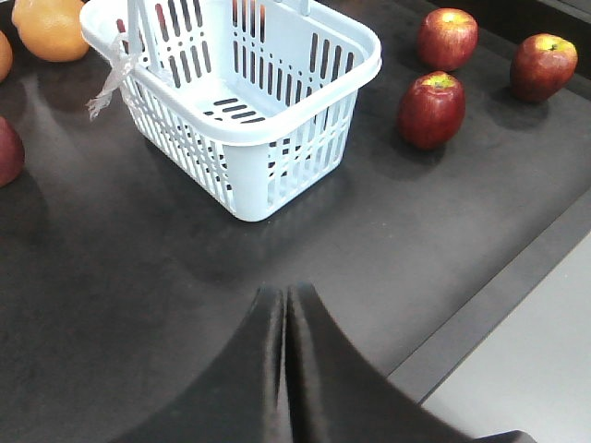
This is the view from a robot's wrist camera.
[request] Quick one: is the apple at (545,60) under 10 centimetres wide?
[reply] Yes
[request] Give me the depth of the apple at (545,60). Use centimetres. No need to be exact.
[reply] 55
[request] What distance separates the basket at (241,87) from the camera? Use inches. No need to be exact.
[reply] 24
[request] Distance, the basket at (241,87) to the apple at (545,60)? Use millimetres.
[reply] 372
